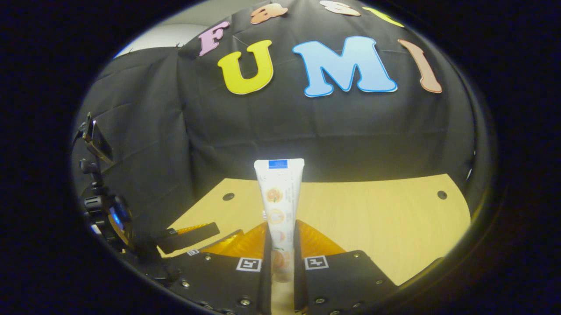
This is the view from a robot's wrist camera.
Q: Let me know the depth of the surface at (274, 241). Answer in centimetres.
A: 12.1 centimetres.
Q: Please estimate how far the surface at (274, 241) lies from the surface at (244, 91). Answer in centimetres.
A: 66.8 centimetres.
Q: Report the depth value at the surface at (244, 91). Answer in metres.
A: 0.571 metres.
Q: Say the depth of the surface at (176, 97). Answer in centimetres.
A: 64.9 centimetres.
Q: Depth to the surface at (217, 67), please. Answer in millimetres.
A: 538 millimetres.
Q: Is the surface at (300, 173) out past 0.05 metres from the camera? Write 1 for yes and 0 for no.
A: 1
